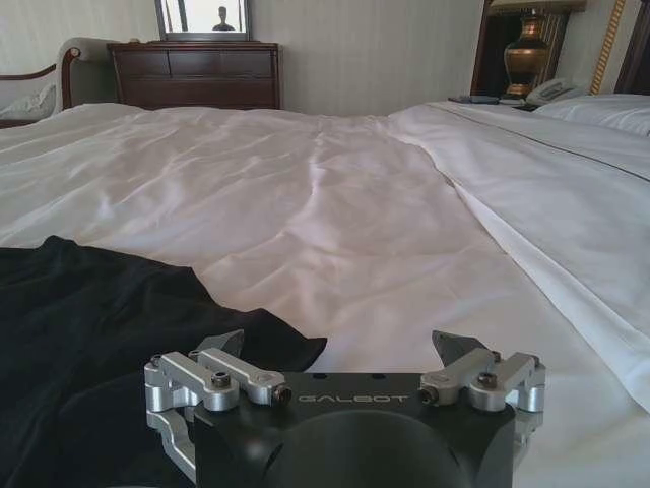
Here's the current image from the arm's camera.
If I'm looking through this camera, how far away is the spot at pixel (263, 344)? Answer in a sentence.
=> By my estimate, the spot at pixel (263, 344) is 0.28 m from the camera.
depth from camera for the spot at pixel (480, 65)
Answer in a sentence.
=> The spot at pixel (480, 65) is at a depth of 3.05 m.
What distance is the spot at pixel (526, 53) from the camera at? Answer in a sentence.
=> The image puts the spot at pixel (526, 53) at a depth of 1.94 m.
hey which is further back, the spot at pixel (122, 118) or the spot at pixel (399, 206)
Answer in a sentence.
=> When the spot at pixel (122, 118) and the spot at pixel (399, 206) are compared by camera distance, the farther is the spot at pixel (122, 118).
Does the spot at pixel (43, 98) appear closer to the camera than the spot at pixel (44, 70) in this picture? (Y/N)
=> Y.
